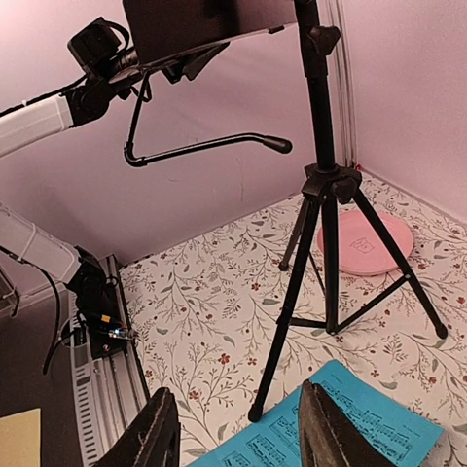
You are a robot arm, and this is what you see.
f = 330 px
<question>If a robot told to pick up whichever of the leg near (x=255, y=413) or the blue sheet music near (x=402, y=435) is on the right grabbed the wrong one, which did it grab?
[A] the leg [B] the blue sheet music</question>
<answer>A</answer>
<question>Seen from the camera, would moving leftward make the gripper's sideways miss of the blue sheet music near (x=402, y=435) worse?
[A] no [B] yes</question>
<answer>B</answer>
